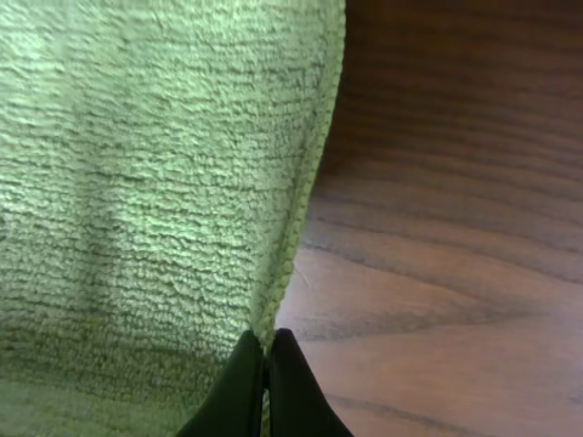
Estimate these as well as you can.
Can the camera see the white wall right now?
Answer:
nope
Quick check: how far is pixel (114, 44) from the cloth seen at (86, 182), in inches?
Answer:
around 1.8 inches
